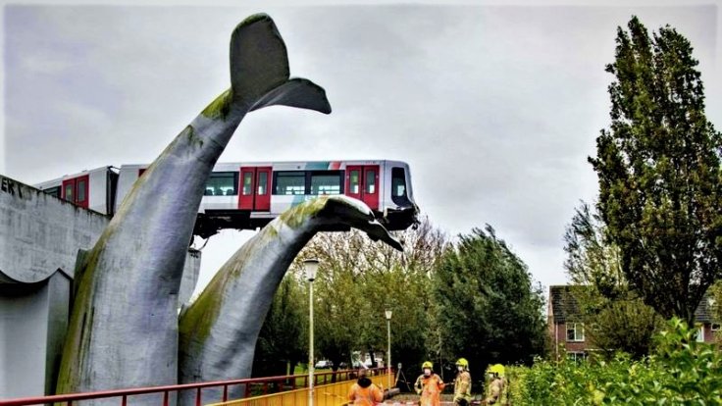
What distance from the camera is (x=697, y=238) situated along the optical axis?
64.8 ft

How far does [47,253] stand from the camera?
16.2m

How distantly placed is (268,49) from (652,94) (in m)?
10.9

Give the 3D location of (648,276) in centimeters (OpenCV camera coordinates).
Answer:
(733, 186, 2098)

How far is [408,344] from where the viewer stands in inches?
1570

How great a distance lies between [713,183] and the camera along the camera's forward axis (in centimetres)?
1934

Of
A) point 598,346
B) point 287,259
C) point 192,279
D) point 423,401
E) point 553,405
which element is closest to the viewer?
point 553,405

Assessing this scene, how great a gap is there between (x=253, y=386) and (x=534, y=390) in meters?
14.1

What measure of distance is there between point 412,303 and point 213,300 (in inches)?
934

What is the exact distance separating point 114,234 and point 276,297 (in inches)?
815

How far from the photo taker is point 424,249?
5288 cm

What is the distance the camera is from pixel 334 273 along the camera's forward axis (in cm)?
4597

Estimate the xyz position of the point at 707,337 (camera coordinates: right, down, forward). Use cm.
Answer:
(2339, 910, 5562)

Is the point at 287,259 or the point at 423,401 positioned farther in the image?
the point at 287,259

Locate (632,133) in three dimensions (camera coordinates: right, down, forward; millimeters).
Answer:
(6902, -1760, 20984)

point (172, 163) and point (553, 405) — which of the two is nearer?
point (553, 405)

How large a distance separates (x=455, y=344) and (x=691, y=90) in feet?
50.8

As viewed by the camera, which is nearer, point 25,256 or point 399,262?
point 25,256

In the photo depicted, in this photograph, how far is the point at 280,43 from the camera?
48.0ft

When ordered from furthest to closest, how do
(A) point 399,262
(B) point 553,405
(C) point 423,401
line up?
(A) point 399,262
(C) point 423,401
(B) point 553,405

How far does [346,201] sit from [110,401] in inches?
261

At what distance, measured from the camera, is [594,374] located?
29.0ft

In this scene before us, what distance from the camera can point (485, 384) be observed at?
23906 mm
